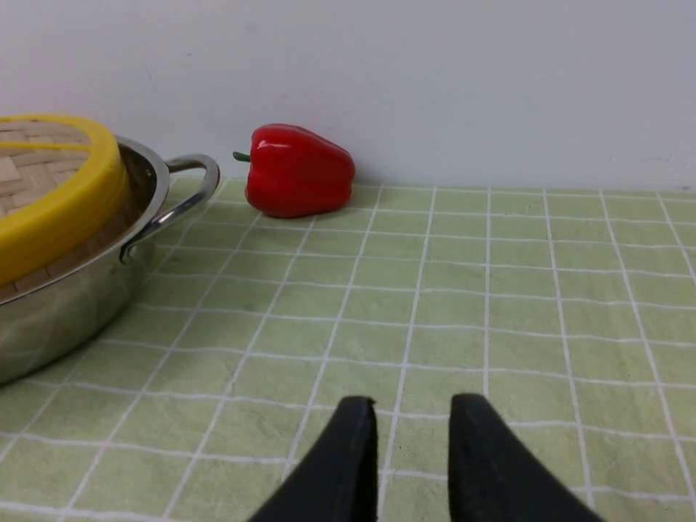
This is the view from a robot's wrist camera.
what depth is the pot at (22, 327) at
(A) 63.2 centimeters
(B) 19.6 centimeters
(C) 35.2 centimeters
C
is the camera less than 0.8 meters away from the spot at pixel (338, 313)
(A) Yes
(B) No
A
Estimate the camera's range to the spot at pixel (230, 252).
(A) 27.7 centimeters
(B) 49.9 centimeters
B
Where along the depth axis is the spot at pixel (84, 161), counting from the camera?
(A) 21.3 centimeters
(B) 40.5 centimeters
B
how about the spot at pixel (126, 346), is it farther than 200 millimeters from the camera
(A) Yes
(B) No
A
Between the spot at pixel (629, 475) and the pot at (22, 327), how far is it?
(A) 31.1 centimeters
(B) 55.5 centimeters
A
